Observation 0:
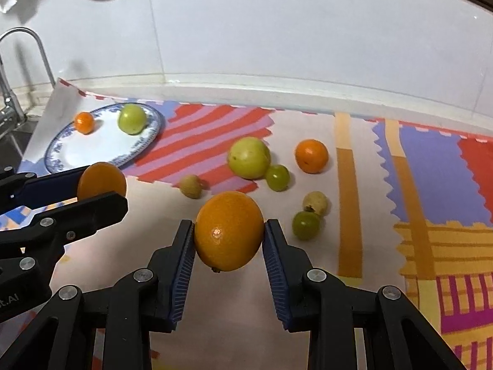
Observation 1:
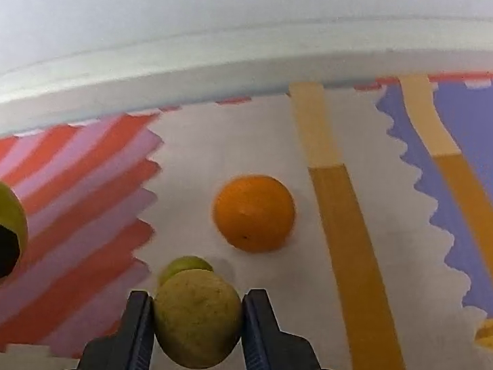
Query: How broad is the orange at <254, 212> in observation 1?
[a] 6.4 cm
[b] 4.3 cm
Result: b
